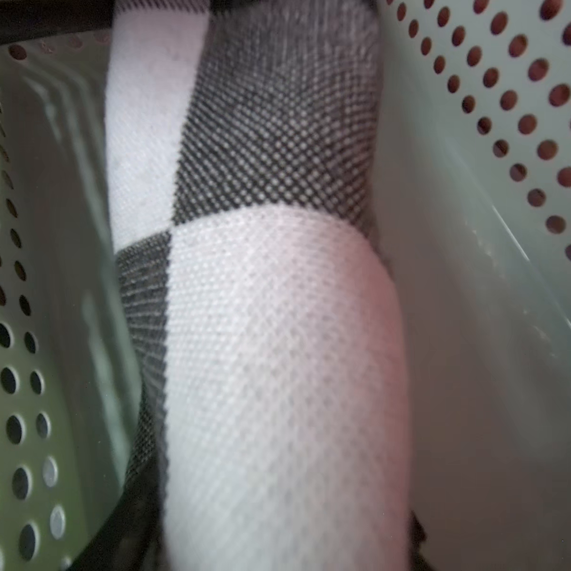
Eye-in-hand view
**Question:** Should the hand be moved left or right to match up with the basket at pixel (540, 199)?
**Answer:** Right.

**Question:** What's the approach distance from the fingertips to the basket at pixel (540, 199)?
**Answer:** ~96 mm.

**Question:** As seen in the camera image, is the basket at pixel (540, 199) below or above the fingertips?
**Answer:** Above.

